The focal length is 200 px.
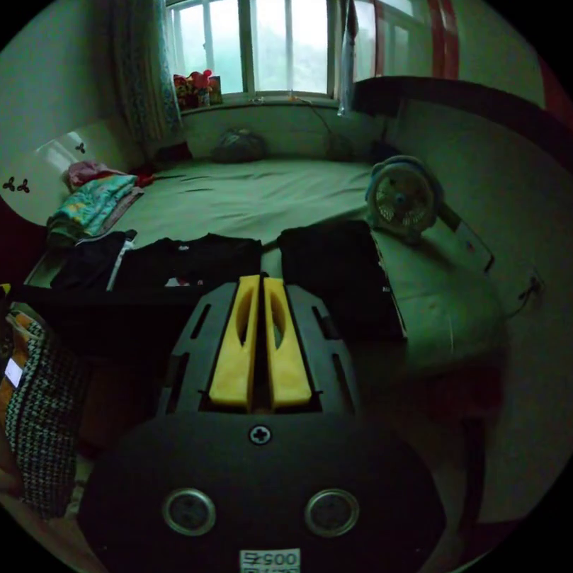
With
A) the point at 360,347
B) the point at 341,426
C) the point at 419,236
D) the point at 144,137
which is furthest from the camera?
the point at 144,137

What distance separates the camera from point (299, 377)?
0.223 feet

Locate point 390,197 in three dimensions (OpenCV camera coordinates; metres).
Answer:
(0.428, -0.357, 0.707)

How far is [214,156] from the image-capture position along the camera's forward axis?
4.663ft

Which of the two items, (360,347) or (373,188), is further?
(373,188)

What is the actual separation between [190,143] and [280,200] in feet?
4.40

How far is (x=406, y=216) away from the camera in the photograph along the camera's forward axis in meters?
0.71

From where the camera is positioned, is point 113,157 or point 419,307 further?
point 113,157

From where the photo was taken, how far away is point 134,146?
1245 millimetres

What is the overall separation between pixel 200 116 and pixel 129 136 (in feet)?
2.31

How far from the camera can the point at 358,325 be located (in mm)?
439

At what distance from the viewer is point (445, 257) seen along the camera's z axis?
70.0 centimetres

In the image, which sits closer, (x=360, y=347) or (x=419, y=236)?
(x=360, y=347)

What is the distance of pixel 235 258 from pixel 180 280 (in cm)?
19.4

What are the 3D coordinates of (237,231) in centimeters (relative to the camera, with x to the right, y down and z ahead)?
(-19.0, -21.8, 74.9)

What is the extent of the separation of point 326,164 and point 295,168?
0.992ft

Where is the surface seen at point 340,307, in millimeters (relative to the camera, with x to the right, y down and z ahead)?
(125, 47, 453)

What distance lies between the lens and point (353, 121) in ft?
4.44

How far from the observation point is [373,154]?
60.04 inches

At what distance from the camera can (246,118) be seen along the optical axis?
132.4 cm

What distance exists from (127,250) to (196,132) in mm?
1469

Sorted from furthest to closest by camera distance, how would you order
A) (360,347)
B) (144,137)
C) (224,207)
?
(144,137)
(224,207)
(360,347)

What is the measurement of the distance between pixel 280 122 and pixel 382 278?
163.8cm
